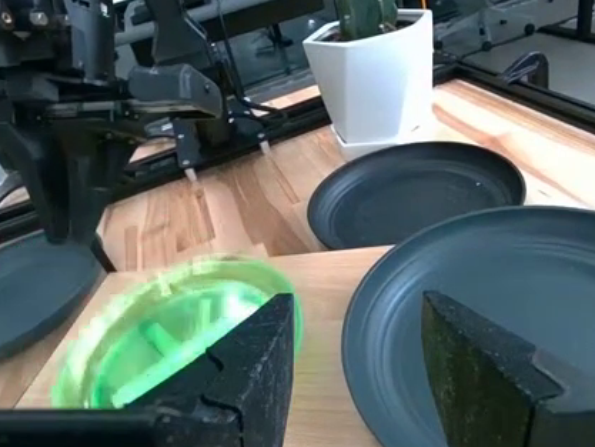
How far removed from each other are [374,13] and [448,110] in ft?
0.627

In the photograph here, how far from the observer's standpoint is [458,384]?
8.1 cm

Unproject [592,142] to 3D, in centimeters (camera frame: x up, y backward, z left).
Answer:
(8.5, -46.8, -30.9)

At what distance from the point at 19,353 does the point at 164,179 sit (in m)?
0.294

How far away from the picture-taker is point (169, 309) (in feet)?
1.118

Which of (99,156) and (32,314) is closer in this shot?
(99,156)

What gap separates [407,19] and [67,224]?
426 millimetres

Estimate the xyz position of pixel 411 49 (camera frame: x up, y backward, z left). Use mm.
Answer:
(182, -480, -120)

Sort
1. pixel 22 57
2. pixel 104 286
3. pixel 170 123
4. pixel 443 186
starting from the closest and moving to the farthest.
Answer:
pixel 22 57, pixel 104 286, pixel 443 186, pixel 170 123

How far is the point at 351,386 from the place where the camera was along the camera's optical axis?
0.221 metres

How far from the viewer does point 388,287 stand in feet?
0.909

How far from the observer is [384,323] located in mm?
260

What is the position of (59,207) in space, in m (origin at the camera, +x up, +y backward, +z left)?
(0.009, -0.279, 0.142)

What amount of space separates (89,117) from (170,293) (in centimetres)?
14.2

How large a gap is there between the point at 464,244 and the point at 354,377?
0.406ft

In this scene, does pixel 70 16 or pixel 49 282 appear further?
pixel 49 282

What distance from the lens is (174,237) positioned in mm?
524

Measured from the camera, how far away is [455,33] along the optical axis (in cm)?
339.0

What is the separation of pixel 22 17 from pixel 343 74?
32.9 centimetres

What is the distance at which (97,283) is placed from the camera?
1.557ft

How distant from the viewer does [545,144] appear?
486 mm

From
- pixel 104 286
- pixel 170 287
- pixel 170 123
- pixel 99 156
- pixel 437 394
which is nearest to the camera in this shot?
pixel 437 394

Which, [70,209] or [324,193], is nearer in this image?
[70,209]
